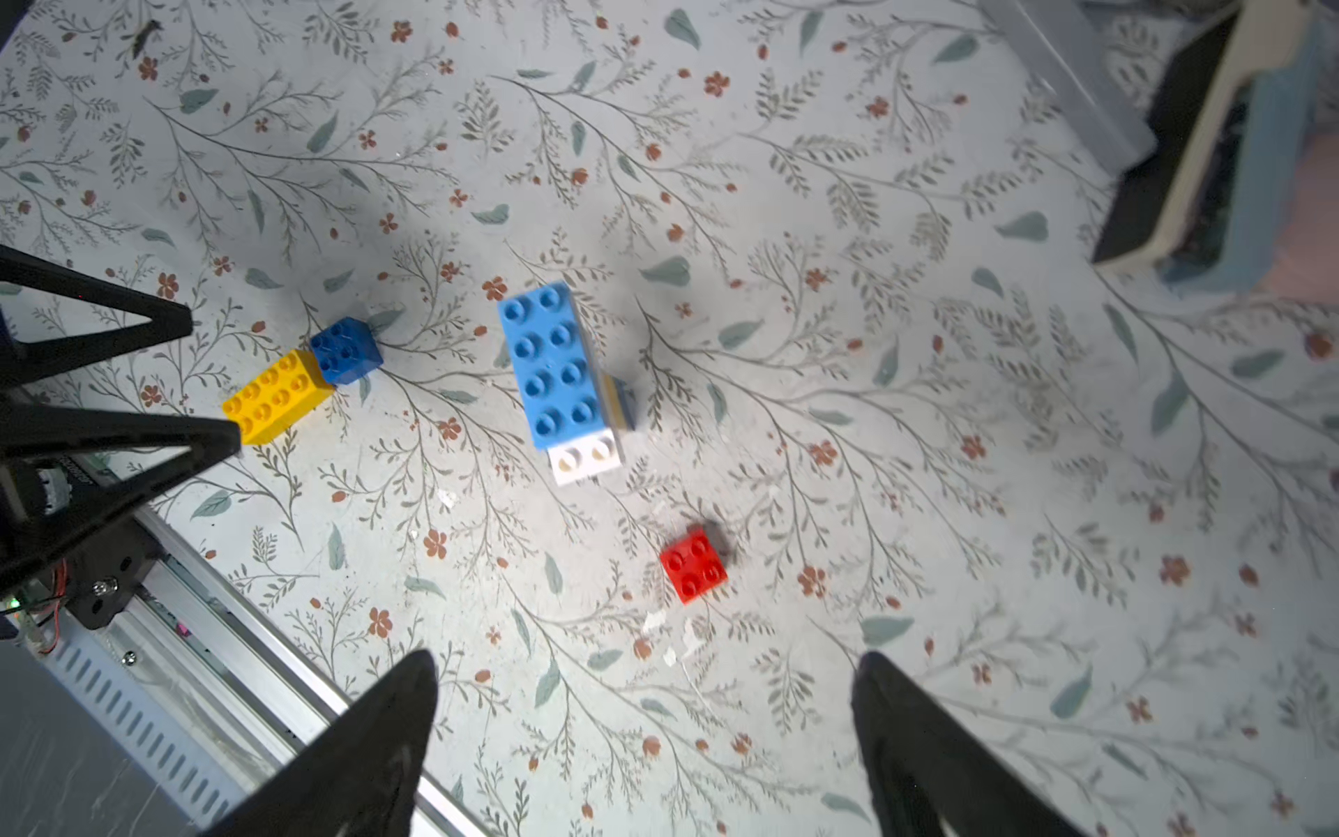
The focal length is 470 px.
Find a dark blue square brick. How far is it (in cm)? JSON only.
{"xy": [346, 349], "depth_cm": 31.4}
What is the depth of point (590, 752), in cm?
30.3
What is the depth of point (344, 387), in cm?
33.4
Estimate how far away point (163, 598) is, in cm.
33.6
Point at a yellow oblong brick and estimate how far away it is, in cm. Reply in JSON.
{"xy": [276, 395], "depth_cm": 31.5}
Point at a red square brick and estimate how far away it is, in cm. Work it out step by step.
Location: (692, 563)
Opposite edges: (678, 541), (706, 590)
Size in pixels = sqrt((706 - 678)**2 + (590 - 541)**2) = 56 px
Actual size ~ 3.2 cm
Distance = focal length * actual size / size in pixels = 470 * 3.2 / 56 = 26.9 cm
